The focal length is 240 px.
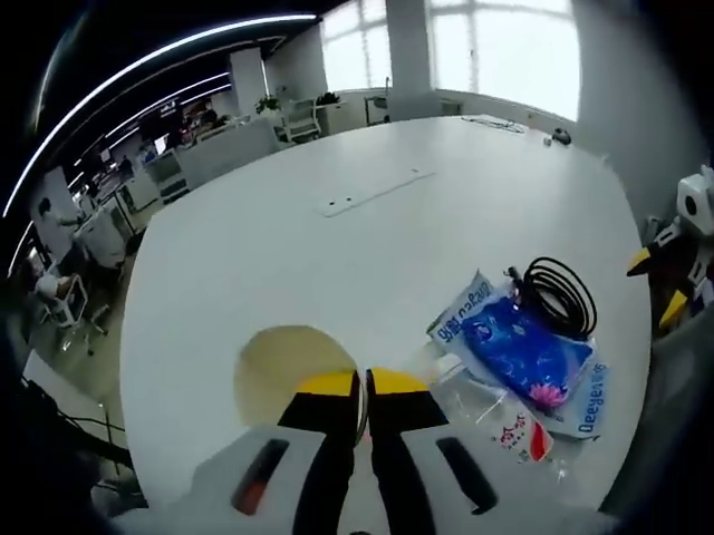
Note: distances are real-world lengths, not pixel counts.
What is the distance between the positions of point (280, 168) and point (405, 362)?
0.64 m

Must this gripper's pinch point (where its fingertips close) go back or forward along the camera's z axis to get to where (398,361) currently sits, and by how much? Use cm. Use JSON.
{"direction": "forward", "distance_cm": 7.7}

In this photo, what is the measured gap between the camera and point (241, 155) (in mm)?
818

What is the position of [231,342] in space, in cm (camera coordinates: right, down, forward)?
(-15.0, 8.7, 22.6)

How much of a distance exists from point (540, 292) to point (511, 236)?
0.374 feet

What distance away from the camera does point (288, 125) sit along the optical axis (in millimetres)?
2515

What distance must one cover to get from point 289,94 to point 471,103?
418.8cm

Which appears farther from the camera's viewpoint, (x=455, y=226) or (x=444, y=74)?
(x=444, y=74)

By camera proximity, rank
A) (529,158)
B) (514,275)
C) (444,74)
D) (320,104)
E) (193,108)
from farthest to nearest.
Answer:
(193,108) → (320,104) → (444,74) → (529,158) → (514,275)

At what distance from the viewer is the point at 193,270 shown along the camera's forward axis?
32.7 cm

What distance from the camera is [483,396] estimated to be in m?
0.13

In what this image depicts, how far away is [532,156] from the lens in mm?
643

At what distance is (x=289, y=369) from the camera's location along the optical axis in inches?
4.13

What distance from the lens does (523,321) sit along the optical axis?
0.606ft

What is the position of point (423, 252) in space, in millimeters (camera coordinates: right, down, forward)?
(78, -18, 305)

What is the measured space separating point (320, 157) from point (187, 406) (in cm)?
68.9

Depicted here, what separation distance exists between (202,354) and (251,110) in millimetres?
5582

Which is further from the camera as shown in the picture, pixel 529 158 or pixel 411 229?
pixel 529 158

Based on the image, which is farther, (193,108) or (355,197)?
(193,108)

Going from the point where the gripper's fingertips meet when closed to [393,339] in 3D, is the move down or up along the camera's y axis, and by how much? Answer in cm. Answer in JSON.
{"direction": "down", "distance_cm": 2.1}

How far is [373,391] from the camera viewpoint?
9.0 cm

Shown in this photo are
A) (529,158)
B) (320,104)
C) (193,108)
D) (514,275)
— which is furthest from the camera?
(193,108)

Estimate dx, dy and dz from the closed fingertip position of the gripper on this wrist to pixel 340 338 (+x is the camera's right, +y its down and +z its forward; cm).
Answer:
(-2.1, 2.2, 10.1)

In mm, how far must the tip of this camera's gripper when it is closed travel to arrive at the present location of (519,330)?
158

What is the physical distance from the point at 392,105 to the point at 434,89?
133.5 cm

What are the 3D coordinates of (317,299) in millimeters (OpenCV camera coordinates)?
(-53, 38, 263)

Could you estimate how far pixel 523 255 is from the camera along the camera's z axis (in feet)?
0.92
